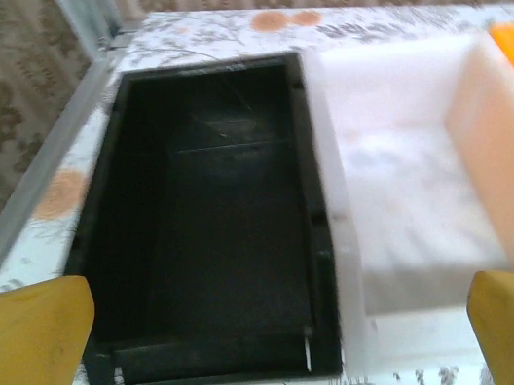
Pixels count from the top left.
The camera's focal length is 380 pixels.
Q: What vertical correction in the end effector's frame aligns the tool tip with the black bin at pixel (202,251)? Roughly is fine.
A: 4 in down.
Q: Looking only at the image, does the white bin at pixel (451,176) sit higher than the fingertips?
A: Yes.
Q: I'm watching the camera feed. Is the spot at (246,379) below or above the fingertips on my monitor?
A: Below.
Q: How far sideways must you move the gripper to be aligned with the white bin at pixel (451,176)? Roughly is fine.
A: 5 in right.
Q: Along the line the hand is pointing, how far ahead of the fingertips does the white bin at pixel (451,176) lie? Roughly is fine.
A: Roughly 6 in.
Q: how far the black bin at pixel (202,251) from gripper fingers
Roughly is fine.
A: Roughly 6 in.
